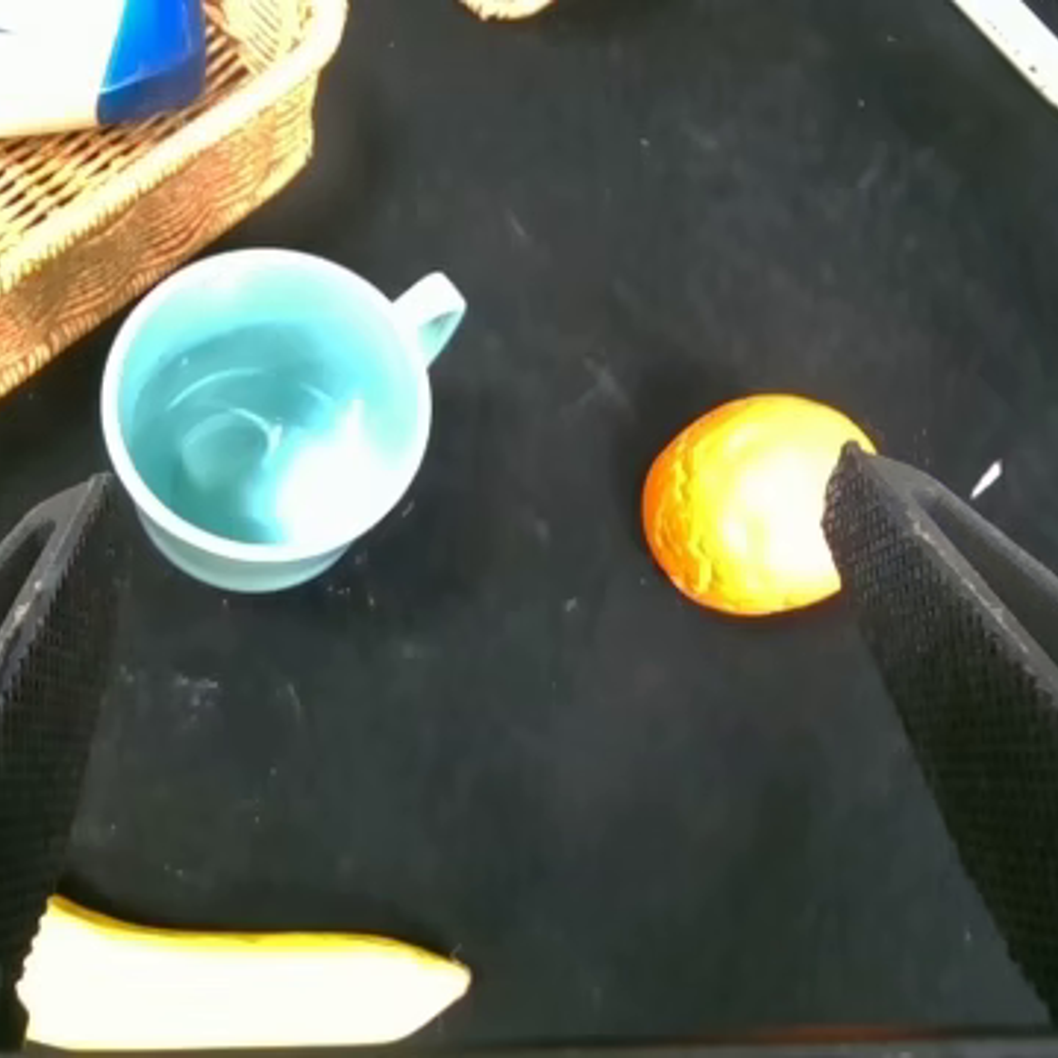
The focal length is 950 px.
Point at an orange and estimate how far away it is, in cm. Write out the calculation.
Pixel: (742, 474)
Edges: (725, 608), (775, 394)
Apparent span = sqrt((775 - 725)^2 + (608 - 394)^2) = 220 px
True span ≈ 7.0 cm
Distance = focal length * true span / apparent span = 950 * 7.0 / 220 = 30.2 cm
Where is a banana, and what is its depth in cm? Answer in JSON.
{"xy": [127, 985], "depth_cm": 25.5}
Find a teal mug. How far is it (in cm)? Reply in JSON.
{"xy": [271, 357], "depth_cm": 28.5}
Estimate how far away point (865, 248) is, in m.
0.396
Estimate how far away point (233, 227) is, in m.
0.339
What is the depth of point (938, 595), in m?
0.097
